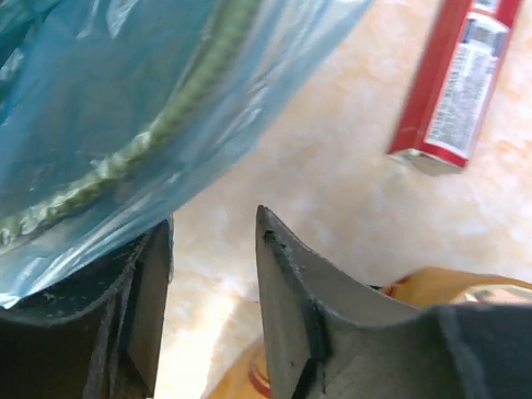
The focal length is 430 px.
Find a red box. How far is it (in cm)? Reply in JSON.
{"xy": [451, 91], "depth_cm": 33.5}
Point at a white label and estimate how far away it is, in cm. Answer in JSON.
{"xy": [478, 52], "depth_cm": 34.2}
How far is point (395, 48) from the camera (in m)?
0.39
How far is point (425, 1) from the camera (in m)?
0.40
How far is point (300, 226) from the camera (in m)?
0.37
